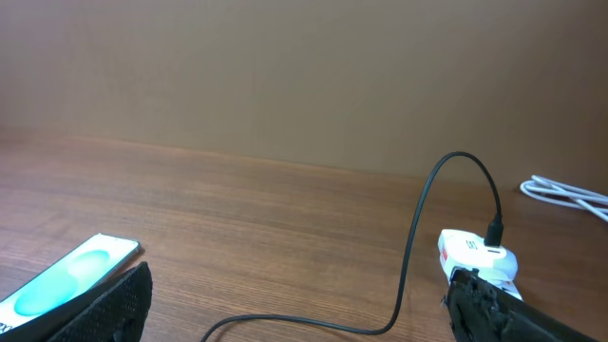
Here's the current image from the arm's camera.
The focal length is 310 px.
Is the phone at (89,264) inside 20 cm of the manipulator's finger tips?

No

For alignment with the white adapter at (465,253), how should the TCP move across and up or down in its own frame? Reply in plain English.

Go 17.1 cm to the right and 14.1 cm down.

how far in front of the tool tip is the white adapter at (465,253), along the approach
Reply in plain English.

Estimated 18.5 cm.

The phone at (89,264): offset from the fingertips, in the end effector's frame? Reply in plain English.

In the gripper's frame, the offset from the fingertips to the phone at (89,264) is 23.4 cm to the left, 16.3 cm down and 18.9 cm forward.

